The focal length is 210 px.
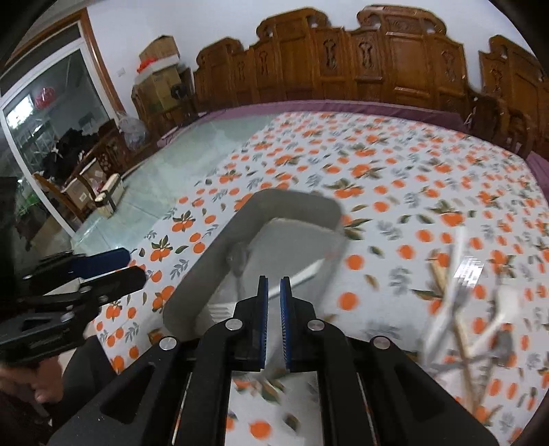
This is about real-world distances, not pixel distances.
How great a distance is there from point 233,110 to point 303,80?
578 millimetres

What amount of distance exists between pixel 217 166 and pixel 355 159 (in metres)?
0.32

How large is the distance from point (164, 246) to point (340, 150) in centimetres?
38.8

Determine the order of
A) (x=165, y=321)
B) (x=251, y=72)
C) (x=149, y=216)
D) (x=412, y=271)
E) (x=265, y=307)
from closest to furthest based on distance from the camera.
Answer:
1. (x=265, y=307)
2. (x=165, y=321)
3. (x=412, y=271)
4. (x=149, y=216)
5. (x=251, y=72)

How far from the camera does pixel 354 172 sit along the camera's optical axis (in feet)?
1.11

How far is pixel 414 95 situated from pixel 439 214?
3.338ft

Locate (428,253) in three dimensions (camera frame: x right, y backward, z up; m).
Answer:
(0.189, -0.205, -0.026)

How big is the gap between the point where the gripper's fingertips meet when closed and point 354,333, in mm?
110

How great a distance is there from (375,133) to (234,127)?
1.596 ft

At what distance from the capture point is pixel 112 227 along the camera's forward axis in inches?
18.47

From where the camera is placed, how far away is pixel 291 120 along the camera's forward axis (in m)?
0.59

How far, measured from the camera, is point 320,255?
0.25 m

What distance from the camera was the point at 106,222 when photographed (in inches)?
19.78

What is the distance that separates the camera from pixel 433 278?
0.600 feet

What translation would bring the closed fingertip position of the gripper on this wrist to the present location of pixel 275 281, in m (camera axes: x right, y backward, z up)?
(0.001, -0.109, -0.021)

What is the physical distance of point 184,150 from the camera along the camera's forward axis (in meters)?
0.68

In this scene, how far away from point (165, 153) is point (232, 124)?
29.6 centimetres

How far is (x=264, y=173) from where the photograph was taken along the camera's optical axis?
0.40m

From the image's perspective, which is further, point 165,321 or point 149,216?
point 149,216

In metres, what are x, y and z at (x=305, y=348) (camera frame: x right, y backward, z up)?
(0.012, -0.071, -0.044)

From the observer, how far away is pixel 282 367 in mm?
172

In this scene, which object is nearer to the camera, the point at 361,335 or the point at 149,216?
the point at 361,335

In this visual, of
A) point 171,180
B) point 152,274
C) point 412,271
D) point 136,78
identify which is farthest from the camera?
point 136,78

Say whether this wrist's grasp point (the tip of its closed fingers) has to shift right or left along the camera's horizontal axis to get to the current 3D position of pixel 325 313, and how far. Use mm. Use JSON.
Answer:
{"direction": "right", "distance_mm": 52}

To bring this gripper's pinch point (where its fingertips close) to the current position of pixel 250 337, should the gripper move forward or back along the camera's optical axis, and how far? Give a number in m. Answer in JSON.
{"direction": "back", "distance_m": 0.056}

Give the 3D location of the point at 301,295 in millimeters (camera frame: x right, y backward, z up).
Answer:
(30, -219, -69)

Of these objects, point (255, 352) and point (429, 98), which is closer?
point (255, 352)
